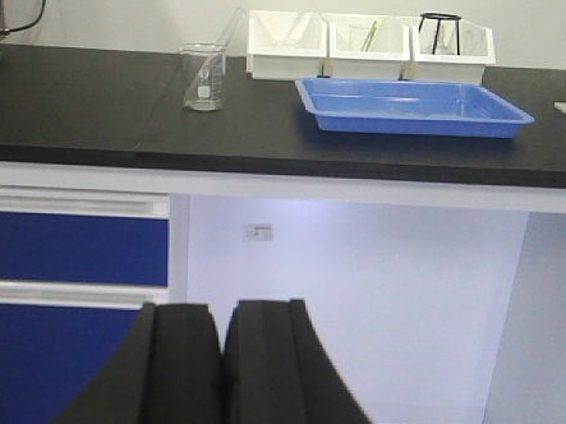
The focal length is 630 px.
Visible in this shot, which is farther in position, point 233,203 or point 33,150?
point 233,203

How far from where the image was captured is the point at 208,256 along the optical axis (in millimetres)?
1275

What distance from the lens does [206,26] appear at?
1.452m

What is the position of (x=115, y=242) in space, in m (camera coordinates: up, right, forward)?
(-0.043, -0.235, 0.875)

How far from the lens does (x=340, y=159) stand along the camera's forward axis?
832 mm

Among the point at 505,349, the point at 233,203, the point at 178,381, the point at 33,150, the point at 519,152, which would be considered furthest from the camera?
the point at 505,349

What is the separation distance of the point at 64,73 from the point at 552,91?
947 mm

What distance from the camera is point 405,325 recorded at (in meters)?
1.358

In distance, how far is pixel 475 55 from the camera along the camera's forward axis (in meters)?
1.280

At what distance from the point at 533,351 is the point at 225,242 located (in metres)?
0.606

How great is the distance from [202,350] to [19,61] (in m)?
1.324

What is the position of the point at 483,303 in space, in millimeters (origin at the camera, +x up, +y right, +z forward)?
(-184, 403, 1345)

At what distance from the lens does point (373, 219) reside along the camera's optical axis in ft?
4.144

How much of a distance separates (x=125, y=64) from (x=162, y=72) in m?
0.105

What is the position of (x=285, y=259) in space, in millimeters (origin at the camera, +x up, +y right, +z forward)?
(-97, 4, 1287)

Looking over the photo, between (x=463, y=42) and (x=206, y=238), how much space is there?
66.4 cm

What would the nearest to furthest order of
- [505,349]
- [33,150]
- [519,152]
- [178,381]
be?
1. [178,381]
2. [33,150]
3. [519,152]
4. [505,349]

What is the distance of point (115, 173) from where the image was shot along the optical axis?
2.697ft

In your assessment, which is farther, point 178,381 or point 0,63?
point 0,63

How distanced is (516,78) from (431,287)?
47.6 cm

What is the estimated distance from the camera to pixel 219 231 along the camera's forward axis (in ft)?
4.118

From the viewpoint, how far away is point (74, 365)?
0.947 m
